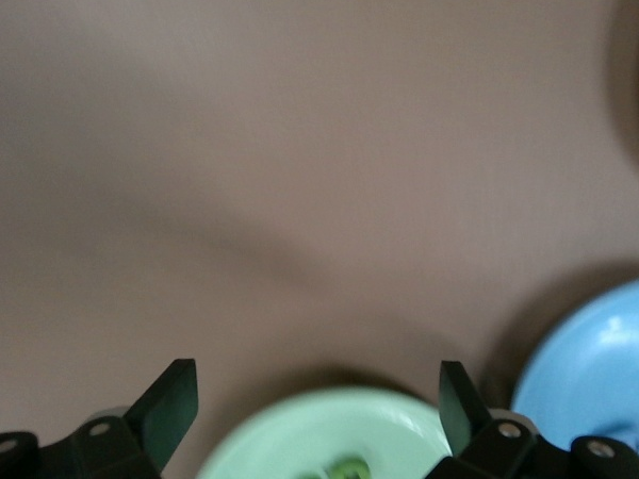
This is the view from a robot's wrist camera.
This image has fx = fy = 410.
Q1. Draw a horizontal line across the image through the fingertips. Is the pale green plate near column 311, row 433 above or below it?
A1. below

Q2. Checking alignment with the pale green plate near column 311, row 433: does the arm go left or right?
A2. left

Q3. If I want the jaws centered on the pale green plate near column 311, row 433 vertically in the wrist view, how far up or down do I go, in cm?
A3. 8.2 centimetres down

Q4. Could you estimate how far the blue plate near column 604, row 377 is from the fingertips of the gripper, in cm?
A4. 21.5 centimetres

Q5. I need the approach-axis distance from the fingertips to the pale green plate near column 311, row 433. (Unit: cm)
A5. 9.8 centimetres

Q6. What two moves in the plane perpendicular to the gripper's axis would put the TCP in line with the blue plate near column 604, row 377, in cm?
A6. 18.3 centimetres right and 4.6 centimetres down

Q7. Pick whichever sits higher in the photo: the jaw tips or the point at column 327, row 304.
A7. the point at column 327, row 304

